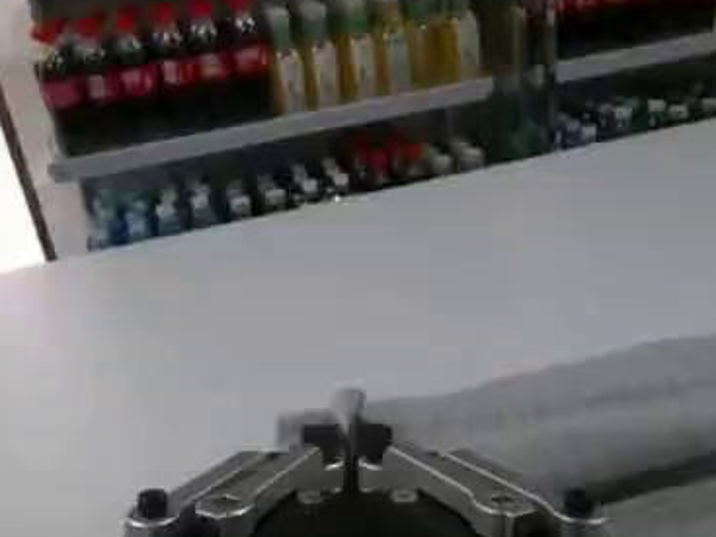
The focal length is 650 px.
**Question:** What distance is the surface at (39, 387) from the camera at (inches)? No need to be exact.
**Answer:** 13 in.

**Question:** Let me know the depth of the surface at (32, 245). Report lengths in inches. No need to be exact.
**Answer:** 75 in.

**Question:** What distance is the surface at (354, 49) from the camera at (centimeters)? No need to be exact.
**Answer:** 126 cm.

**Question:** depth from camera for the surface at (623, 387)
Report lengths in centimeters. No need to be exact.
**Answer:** 26 cm.

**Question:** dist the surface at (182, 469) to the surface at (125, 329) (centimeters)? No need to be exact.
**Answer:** 15 cm.

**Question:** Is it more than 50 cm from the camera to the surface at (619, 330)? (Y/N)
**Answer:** N.

